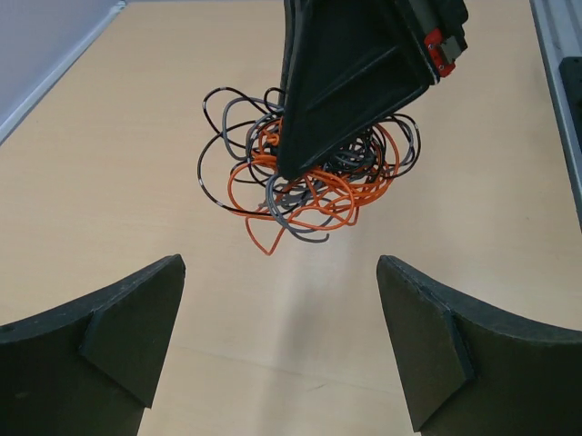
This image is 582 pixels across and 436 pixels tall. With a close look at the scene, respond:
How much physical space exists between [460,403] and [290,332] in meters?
0.234

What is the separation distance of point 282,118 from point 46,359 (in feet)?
0.458

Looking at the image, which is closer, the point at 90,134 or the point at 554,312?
the point at 554,312

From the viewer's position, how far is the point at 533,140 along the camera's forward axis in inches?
15.30

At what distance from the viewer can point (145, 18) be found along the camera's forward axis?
65.3 cm

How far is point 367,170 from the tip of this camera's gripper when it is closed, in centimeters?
7.7

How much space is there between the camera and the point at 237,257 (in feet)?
1.147

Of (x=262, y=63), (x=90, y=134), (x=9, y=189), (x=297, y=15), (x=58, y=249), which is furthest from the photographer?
(x=262, y=63)

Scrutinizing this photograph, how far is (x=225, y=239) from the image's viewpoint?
363 mm

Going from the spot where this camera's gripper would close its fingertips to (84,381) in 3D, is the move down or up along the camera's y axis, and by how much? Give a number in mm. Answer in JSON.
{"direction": "down", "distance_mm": 20}

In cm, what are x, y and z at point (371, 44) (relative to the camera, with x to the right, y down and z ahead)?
(3.6, -8.2, 16.2)

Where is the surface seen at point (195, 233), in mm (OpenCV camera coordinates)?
(-102, 11, 371)

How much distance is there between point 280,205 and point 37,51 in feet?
1.984

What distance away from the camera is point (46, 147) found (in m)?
0.478

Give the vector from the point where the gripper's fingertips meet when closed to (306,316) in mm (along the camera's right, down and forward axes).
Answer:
(17, 65, 160)

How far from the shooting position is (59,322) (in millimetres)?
80

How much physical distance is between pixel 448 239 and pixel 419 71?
21.4 centimetres

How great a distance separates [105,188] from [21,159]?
154mm

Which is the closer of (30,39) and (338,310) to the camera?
(338,310)

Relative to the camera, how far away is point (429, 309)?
95 millimetres

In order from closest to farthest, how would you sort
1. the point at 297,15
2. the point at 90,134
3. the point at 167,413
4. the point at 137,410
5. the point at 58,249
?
the point at 137,410, the point at 297,15, the point at 167,413, the point at 58,249, the point at 90,134

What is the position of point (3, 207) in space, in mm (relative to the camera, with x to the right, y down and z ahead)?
(-350, -19, 424)

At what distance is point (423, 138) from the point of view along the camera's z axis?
1.342ft

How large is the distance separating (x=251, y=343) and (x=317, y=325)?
0.058 metres

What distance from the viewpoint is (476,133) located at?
0.403 meters

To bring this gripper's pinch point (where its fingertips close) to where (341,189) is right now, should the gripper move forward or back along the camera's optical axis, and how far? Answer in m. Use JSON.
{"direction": "forward", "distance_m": 0.043}

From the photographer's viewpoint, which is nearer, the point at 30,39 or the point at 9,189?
the point at 9,189
